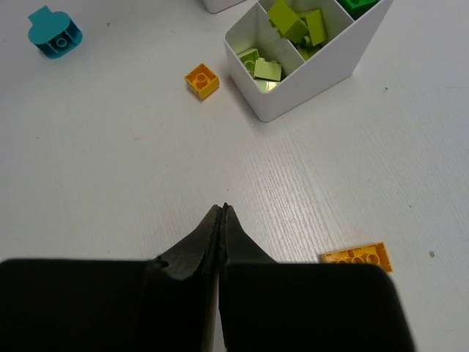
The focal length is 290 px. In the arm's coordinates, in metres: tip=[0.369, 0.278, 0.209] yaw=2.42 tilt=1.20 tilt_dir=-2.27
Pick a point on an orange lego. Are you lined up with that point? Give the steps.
Orange lego: at (202, 81)
Where the gripper would land, going straight down: (237, 245)
Error right in the image ~ -0.048 m
Error up in the image ~ 0.210 m
Image right, in the arm's axes = (cos(yaw), sin(yaw)) = (cos(2.42), sin(2.42)) = (-0.751, 0.661)
Image up, in the arm's axes = (-sin(yaw), cos(yaw)) = (-0.661, -0.751)
Move = error right * image right + error up * image up = -0.048 * (-0.751, 0.661) + 0.210 * (-0.661, -0.751) = (-0.103, -0.189) m
New position = tip + move = (0.369, 0.278) + (-0.103, -0.189) = (0.266, 0.089) m
Distance to move = sqrt((-0.103)**2 + (-0.189)**2) = 0.215 m
Lined up (within 0.02 m)? 0.215 >= 0.02, so no
